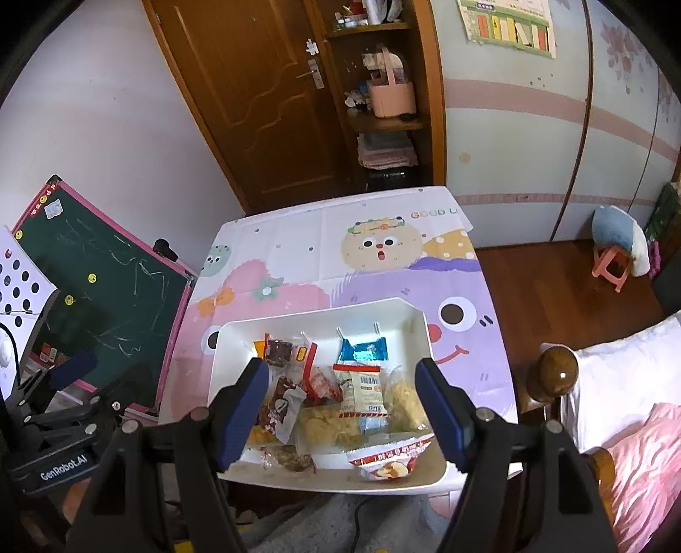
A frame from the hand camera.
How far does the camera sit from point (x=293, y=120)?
About 126.8 cm
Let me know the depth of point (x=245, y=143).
About 136.9 cm
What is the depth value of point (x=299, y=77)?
About 103.6 cm
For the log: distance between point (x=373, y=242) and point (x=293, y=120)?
About 121.9 cm
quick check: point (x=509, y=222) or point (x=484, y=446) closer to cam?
Point (x=484, y=446)
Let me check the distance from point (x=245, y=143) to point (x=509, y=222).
About 159.8 cm
